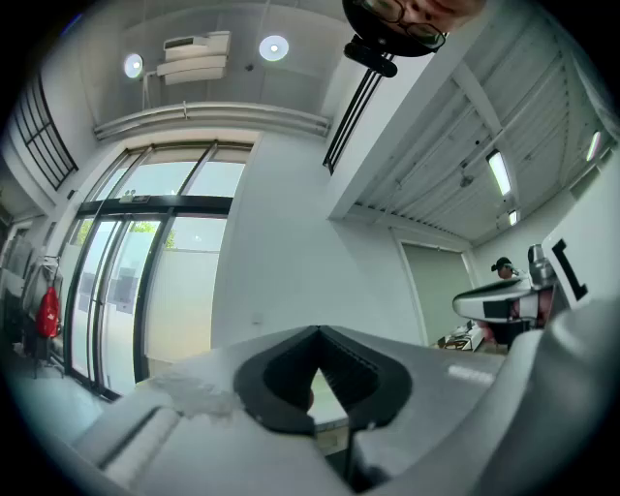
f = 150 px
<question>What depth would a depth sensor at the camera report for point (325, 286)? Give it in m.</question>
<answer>around 1.42 meters</answer>
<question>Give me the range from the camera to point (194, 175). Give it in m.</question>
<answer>around 1.86 meters</answer>
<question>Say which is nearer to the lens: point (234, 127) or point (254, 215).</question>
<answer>point (254, 215)</answer>
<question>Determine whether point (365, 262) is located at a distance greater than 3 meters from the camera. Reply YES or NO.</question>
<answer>NO</answer>
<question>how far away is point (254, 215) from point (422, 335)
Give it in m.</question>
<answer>around 2.53 meters</answer>
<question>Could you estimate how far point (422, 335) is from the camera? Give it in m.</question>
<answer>around 1.46 meters</answer>
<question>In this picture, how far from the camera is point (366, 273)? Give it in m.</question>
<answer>around 1.64 meters</answer>
